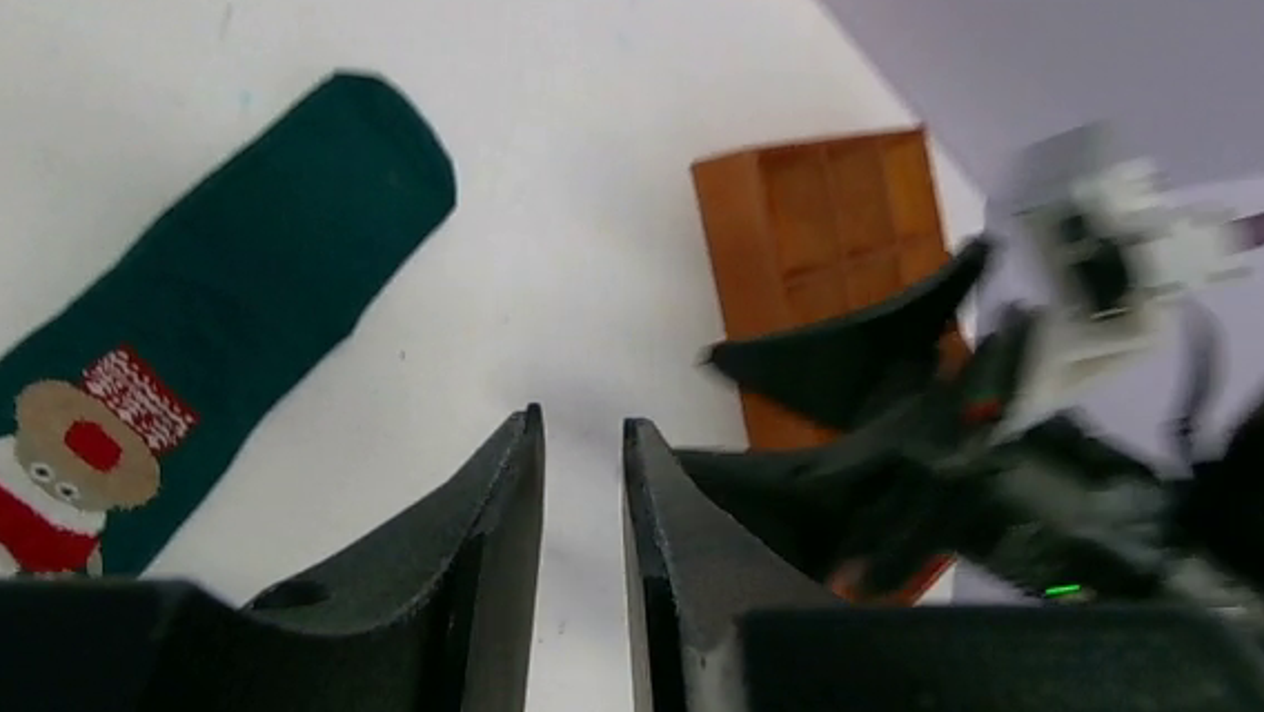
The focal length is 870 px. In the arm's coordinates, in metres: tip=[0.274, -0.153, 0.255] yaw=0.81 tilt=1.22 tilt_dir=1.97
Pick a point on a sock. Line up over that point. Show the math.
Sock: at (76, 455)
Going straight down, the gripper lands at: (111, 441)
Offset right in the picture ~ -0.011 m
Offset up in the picture ~ -0.005 m
Picture right, in the arm's axes = (cos(yaw), sin(yaw)) = (cos(0.81), sin(0.81)) = (0.689, 0.724)
Picture up, in the arm's axes = (-sin(yaw), cos(yaw)) = (-0.724, 0.689)
Move = offset right * picture right + offset up * picture up = -0.011 * (0.689, 0.724) + (-0.005) * (-0.724, 0.689) = (-0.004, -0.011) m
Target = tip + move = (0.274, -0.153) + (-0.004, -0.011) = (0.270, -0.164) m
Distance to move = sqrt((-0.004)**2 + (-0.011)**2) = 0.012 m
Lined up already (within 0.02 m)? 0.012 < 0.02, so yes
